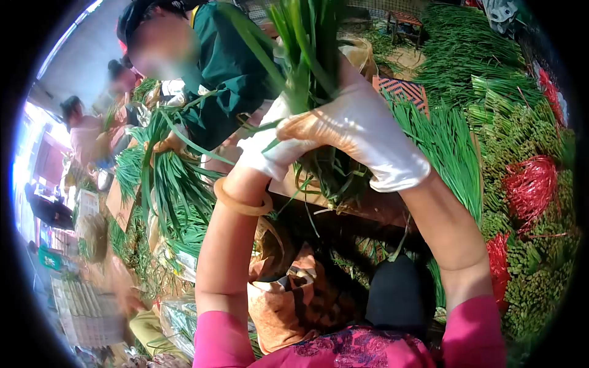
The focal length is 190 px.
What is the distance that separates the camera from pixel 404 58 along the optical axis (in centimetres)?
117.6

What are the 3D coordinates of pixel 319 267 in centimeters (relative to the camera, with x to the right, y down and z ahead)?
(6.6, 30.0, 63.9)

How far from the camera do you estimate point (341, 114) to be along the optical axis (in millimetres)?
134

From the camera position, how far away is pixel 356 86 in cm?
12.9

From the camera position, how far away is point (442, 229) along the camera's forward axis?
159 mm

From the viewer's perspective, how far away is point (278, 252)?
0.62m

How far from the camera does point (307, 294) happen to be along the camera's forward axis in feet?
1.34

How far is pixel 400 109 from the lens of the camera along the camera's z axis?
0.53 meters

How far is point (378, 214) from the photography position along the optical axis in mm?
457

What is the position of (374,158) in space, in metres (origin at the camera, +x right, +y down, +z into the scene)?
(0.058, -0.020, 0.141)

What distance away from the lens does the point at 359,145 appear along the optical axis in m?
0.14

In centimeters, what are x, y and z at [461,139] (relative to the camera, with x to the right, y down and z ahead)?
(53.0, -14.9, 44.0)
